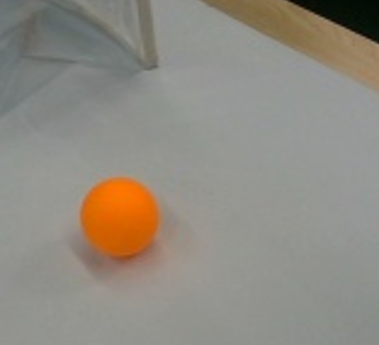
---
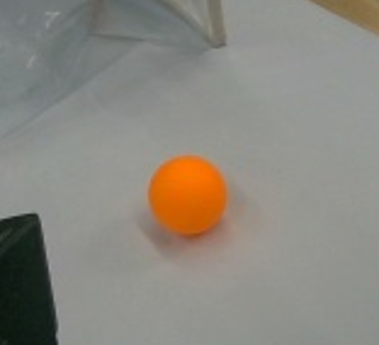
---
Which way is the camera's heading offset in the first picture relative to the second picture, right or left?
right
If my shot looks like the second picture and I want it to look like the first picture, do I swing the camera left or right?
right
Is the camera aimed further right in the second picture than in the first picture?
no
